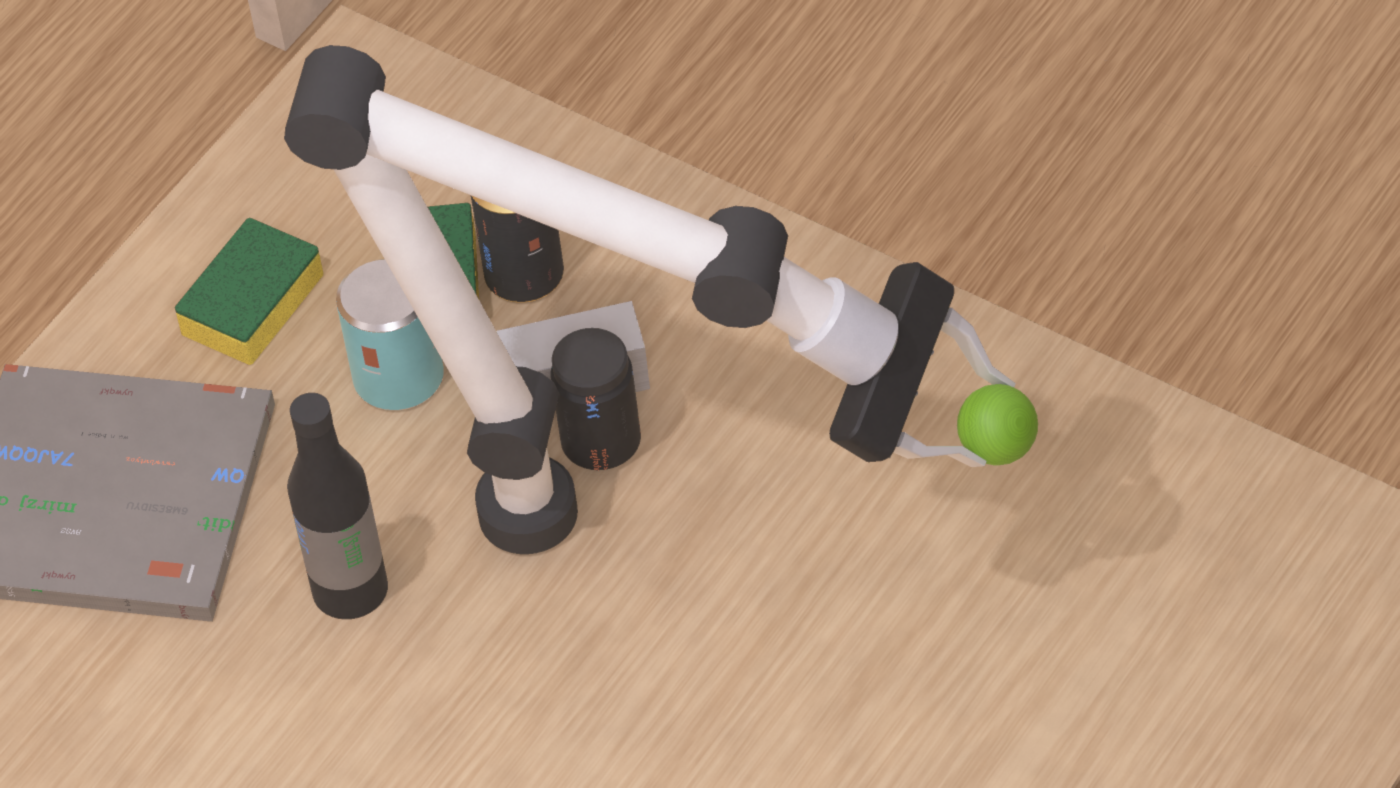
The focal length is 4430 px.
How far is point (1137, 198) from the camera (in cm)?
470.5
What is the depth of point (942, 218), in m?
4.706
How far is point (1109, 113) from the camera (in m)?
4.780
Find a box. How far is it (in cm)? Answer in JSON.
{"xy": [123, 488], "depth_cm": 350.9}
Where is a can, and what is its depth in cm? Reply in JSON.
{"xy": [386, 340], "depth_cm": 348.7}
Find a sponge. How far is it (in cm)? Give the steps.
Location: (249, 291)
Edge pixels: (205, 345), (293, 236)
Size in the image = sqrt((293 - 205)^2 + (345 - 236)^2) = 140 px
Actual size: about 11.7 cm
Depth = focal length * actual size / size in the image = 4430 * 11.7 / 140 = 370.2 cm
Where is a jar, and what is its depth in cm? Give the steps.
Location: (595, 399)
Edge pixels: (557, 404), (635, 393)
Size in the image = sqrt((635 - 557)^2 + (404 - 393)^2) = 79 px
Actual size: about 6.1 cm
Depth = focal length * actual size / size in the image = 4430 * 6.1 / 79 = 342.1 cm
